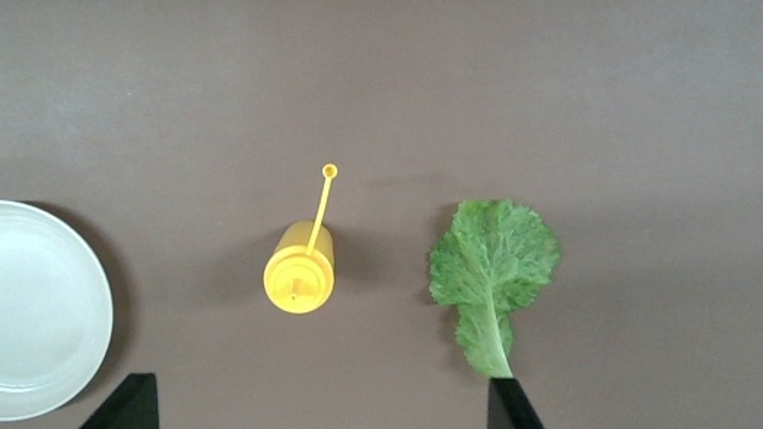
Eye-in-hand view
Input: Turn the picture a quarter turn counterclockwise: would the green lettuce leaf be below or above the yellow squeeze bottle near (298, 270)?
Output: above
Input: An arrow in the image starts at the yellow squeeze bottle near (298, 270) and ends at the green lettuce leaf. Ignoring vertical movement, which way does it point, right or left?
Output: right
